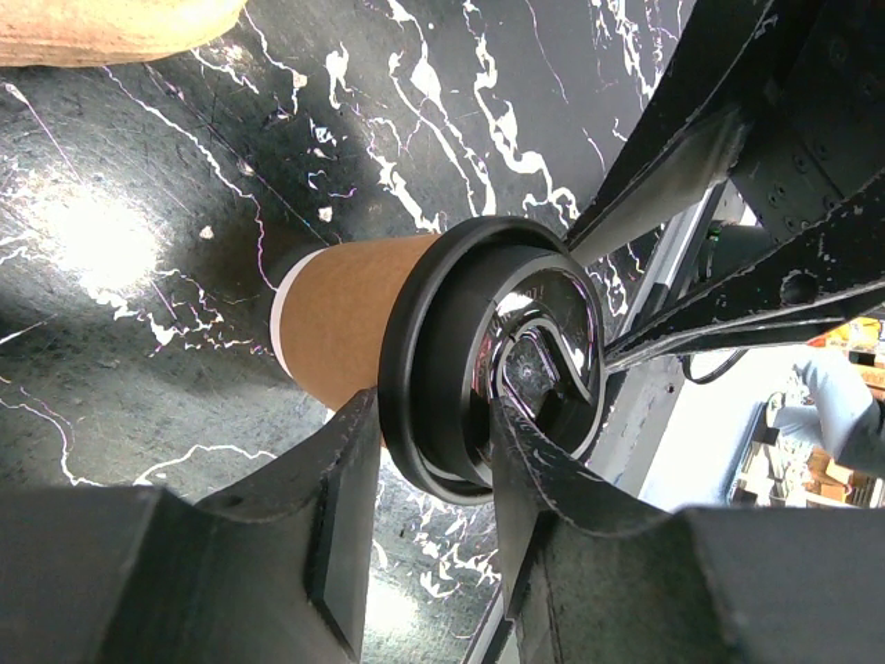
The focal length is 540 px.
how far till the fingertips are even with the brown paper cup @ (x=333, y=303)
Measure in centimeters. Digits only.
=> 3.6
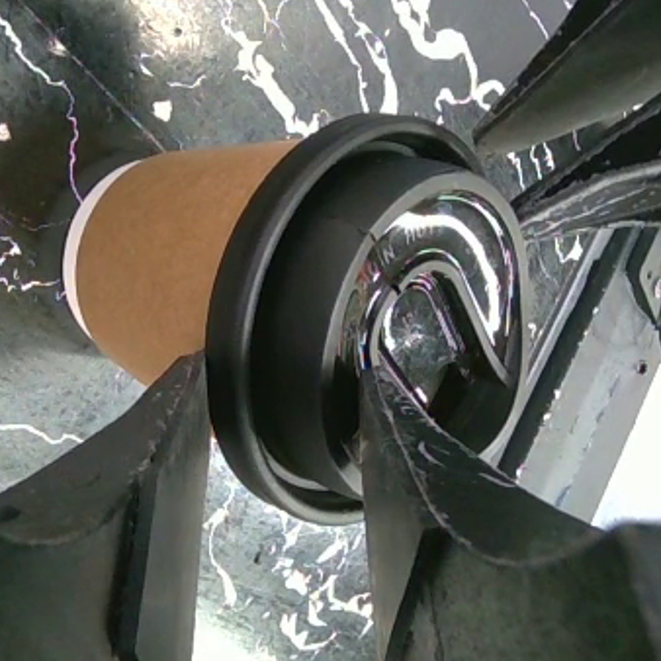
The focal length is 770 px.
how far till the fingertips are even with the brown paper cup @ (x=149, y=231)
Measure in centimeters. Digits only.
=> 3.7
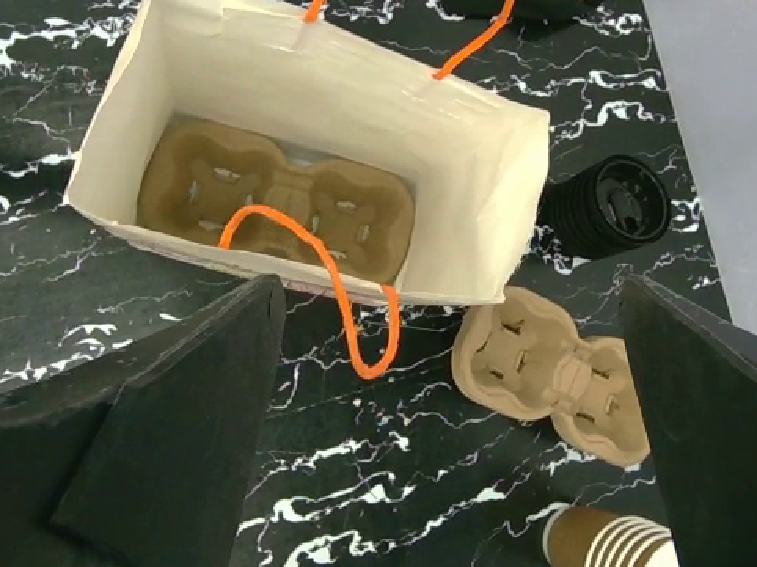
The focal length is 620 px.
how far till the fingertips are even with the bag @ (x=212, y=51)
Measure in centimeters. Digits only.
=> 22.1
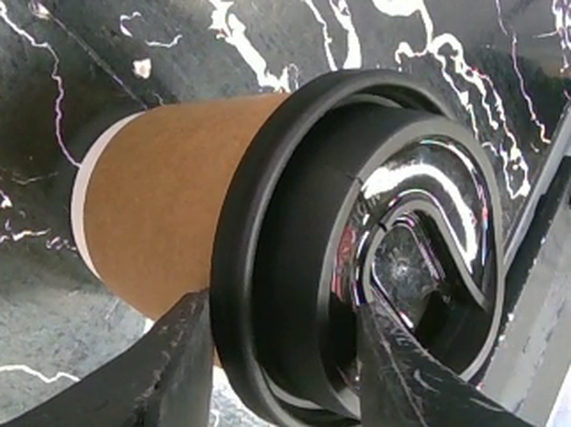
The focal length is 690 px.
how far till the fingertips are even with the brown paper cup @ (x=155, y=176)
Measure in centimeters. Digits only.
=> 3.8
